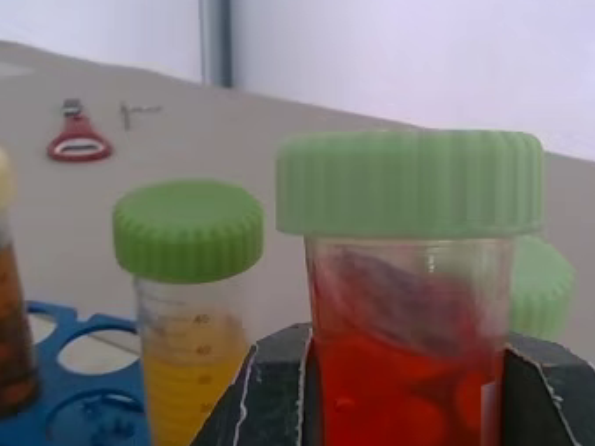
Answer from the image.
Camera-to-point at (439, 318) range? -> 3.0 in
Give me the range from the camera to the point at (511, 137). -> 3.0 in
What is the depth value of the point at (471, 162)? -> 2.9 in
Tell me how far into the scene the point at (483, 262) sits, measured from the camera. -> 3.0 in
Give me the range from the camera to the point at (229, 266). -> 6.1 in
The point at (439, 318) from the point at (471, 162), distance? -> 0.7 in
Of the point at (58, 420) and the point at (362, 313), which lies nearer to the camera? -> the point at (362, 313)
